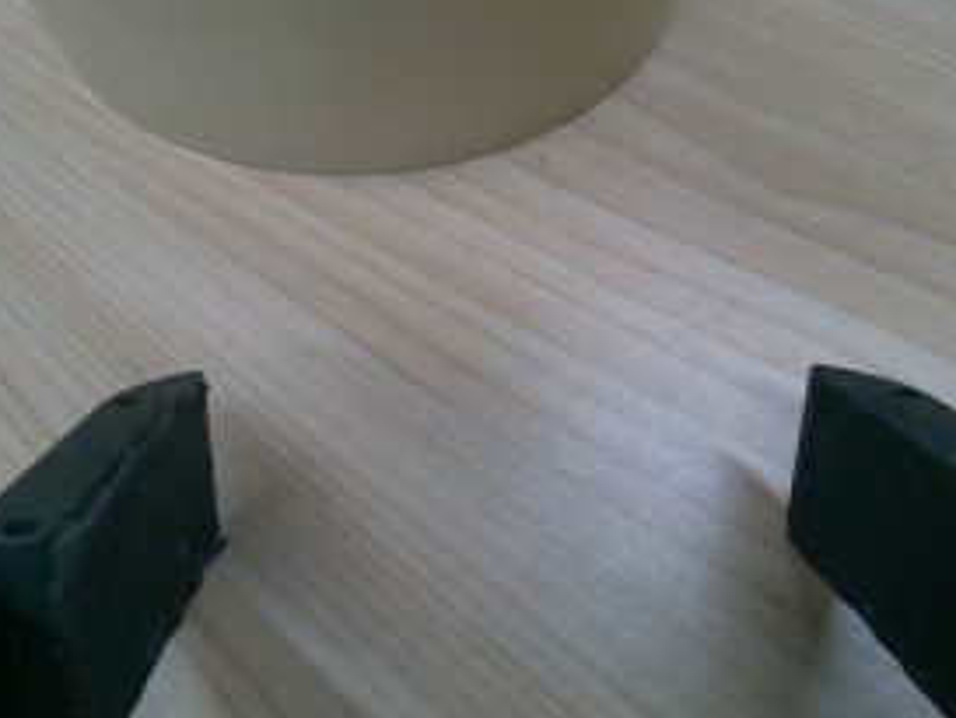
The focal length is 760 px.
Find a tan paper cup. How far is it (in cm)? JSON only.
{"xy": [334, 54], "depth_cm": 11.2}
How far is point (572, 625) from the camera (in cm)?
9.6
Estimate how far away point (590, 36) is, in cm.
12.6
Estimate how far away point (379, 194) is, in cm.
13.0
